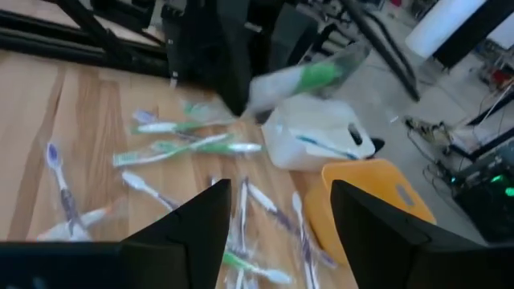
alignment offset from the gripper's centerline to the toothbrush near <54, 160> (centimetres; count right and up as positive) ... -25.2, -6.9
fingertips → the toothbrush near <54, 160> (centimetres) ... 31.9
